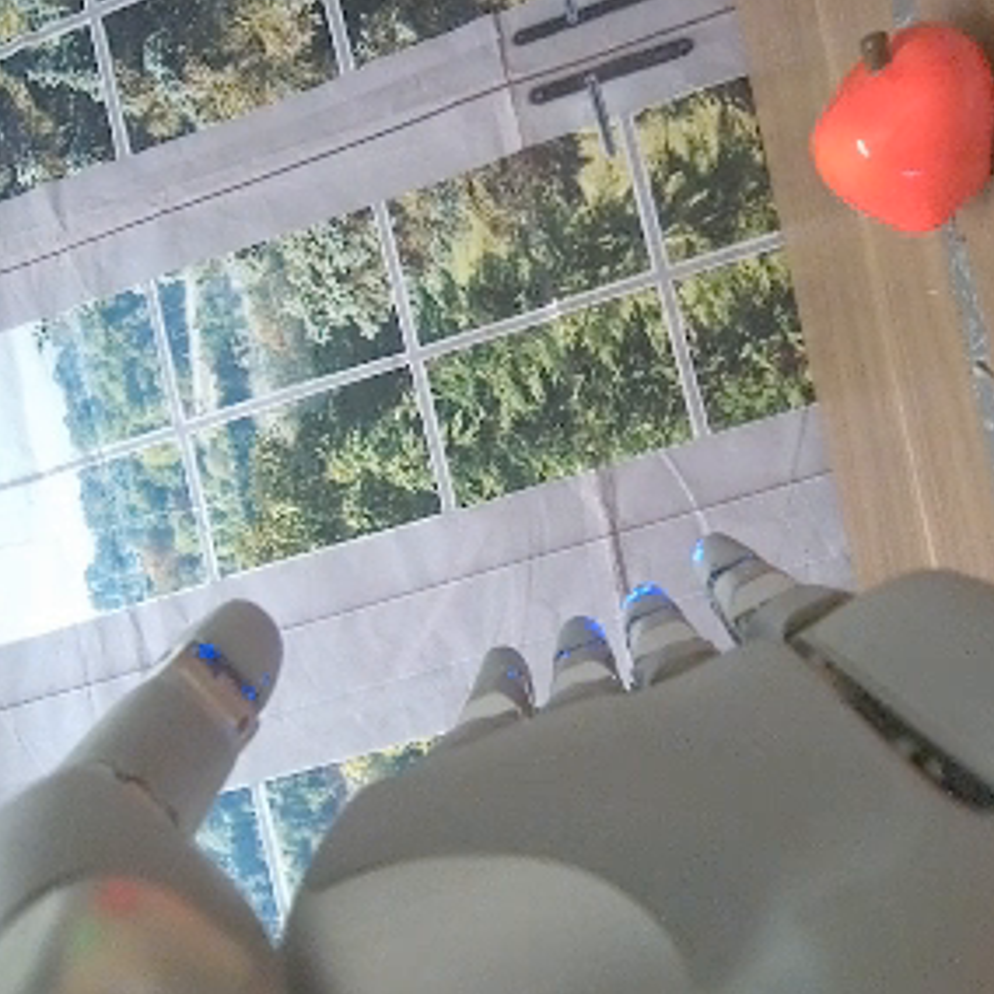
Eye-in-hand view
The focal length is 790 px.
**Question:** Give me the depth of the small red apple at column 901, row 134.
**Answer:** 25.9 centimeters.

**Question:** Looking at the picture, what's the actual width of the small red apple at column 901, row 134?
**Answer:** 5.5 centimeters.

